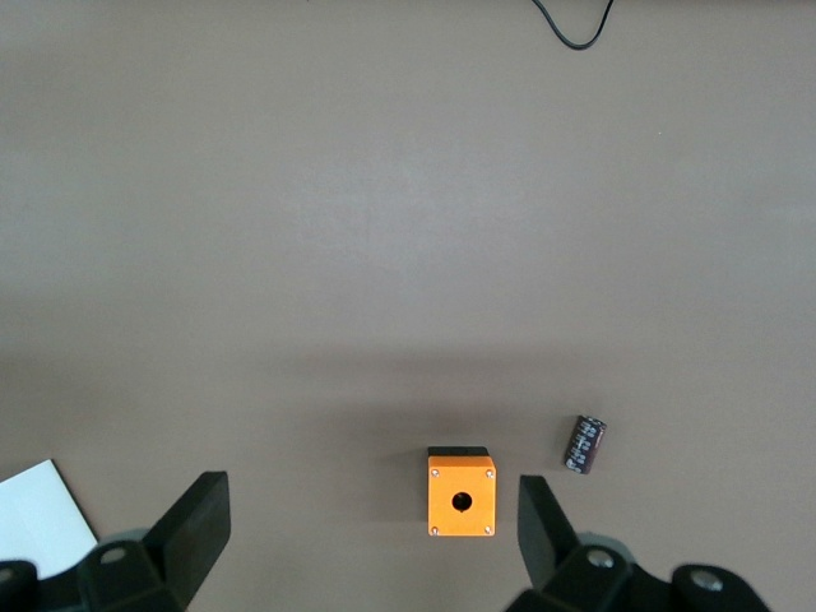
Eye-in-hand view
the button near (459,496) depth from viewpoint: 548 millimeters
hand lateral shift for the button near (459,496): right 68 millimeters
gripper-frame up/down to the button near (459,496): down 194 millimeters
